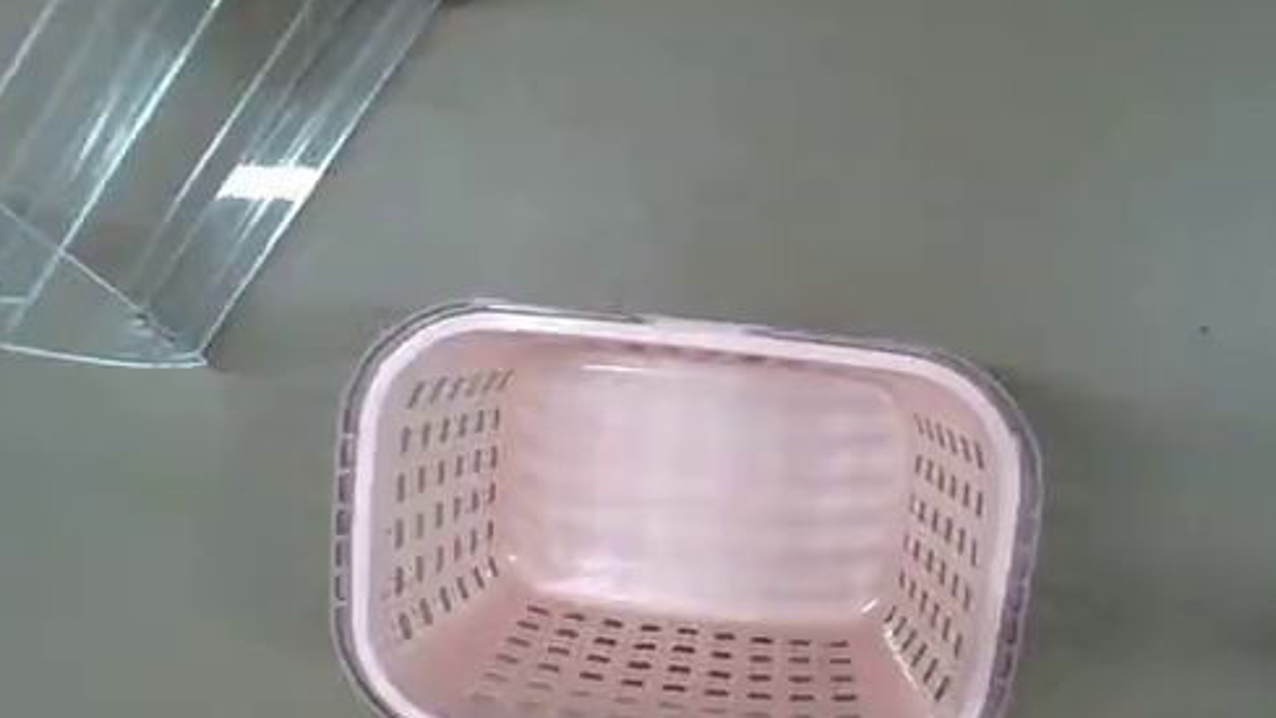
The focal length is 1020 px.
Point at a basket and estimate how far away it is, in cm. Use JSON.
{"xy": [648, 544], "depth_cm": 61.0}
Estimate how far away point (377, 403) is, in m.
0.429
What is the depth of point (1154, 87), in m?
0.554
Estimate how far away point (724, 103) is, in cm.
56.5
